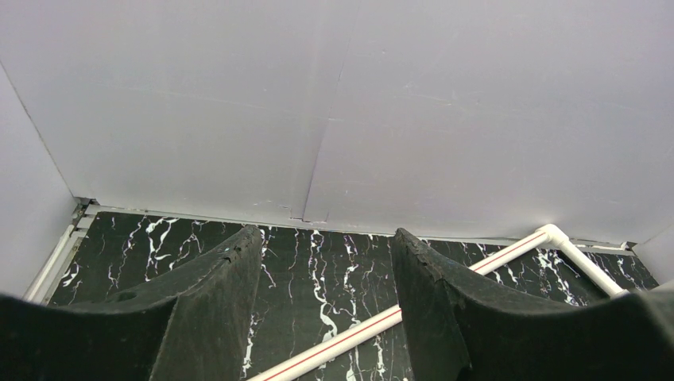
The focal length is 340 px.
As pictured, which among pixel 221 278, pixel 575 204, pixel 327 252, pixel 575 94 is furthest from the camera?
pixel 575 204

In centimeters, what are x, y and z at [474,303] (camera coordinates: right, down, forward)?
(2.8, 2.2, 6.7)

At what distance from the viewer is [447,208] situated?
64.3cm

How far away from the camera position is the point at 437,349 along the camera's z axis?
0.09 meters

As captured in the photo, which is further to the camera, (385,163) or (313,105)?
(385,163)

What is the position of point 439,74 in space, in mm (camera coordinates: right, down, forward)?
(141, -156, 445)

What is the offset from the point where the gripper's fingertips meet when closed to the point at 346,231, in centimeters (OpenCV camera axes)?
(3.2, 5.2, 49.8)

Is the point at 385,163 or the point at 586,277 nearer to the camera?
the point at 385,163

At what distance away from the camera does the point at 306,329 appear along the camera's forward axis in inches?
19.93

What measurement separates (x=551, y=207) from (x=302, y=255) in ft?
1.61

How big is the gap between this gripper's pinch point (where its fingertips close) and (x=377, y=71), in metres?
0.34

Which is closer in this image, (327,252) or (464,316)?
(464,316)

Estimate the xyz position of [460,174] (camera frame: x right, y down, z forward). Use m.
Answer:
(0.220, -0.034, 0.581)

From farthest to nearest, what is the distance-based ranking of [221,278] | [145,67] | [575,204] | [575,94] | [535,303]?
[575,204] → [575,94] → [145,67] → [221,278] → [535,303]

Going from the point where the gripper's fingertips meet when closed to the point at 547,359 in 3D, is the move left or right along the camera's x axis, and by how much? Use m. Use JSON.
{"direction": "right", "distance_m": 0.033}

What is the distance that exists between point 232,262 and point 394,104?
1.358 feet

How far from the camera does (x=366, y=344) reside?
507mm

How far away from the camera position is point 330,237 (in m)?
0.63

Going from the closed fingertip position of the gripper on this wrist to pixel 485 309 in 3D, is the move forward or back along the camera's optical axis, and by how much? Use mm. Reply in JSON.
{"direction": "back", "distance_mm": 87}

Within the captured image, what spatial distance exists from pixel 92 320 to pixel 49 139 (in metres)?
0.60

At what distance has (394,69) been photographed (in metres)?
0.44

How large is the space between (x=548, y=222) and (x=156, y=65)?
755 millimetres

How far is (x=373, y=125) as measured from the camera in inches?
19.57

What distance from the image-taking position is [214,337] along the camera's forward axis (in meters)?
0.09

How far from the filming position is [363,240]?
640 millimetres

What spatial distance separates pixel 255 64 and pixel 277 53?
0.03 metres
